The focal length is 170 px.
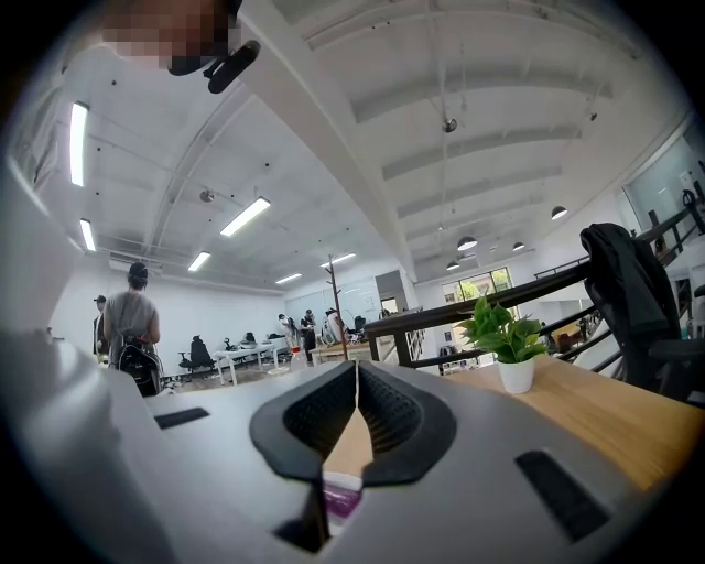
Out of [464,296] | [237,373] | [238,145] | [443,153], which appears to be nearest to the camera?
[238,145]

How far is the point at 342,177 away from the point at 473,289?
6.62 metres

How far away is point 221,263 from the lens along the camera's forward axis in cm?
485.2

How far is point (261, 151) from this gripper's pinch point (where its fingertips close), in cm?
316.9

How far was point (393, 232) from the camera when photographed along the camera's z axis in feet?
8.29

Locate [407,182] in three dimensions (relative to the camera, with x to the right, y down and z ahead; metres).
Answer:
(1.162, -2.191, 3.362)

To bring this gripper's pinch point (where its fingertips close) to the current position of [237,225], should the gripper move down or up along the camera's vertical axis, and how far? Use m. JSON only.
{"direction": "up", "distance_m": 0.960}

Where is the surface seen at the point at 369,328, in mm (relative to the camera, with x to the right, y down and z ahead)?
(72, 250, 823)

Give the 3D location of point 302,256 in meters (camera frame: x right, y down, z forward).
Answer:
(-1.952, -0.860, 5.949)

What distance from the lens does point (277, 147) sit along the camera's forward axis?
80.35 inches

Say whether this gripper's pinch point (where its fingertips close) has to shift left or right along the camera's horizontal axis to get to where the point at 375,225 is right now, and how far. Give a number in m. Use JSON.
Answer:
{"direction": "right", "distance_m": 0.268}

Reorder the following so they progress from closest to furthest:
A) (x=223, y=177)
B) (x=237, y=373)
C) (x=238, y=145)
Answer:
(x=238, y=145) < (x=223, y=177) < (x=237, y=373)

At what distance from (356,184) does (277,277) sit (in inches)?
236.64

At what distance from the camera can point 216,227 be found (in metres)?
3.34

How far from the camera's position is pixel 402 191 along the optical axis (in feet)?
11.95

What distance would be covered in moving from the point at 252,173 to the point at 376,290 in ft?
15.48

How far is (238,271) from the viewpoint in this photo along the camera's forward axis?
17.603 ft

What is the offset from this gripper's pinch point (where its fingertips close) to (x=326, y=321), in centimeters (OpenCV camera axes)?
(-39.2, 52.6, 214.9)

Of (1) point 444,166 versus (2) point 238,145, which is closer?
(2) point 238,145

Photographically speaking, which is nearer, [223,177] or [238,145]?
[238,145]

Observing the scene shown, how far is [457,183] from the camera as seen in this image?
137.23 inches

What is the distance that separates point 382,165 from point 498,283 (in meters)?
6.13

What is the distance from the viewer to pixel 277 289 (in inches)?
253.05

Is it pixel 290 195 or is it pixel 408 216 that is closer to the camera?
pixel 290 195

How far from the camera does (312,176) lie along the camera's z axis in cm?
281.9

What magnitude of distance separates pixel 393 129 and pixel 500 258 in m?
6.29

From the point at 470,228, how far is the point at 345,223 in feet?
14.43
